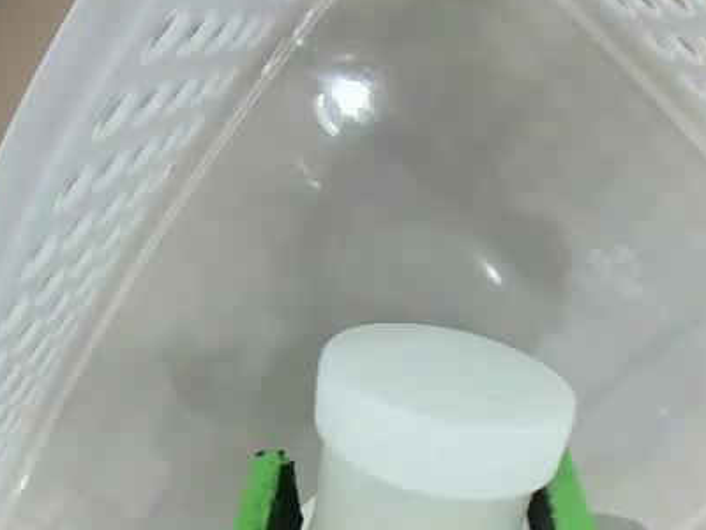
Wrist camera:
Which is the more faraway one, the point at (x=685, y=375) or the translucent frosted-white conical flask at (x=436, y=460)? the point at (x=685, y=375)
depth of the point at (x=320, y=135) about 5.4 in
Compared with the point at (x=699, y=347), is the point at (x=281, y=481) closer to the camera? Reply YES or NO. YES
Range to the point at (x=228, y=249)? about 5.9 in
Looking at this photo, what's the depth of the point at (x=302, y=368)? about 6.3 in
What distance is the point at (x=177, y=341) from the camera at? about 6.3 in
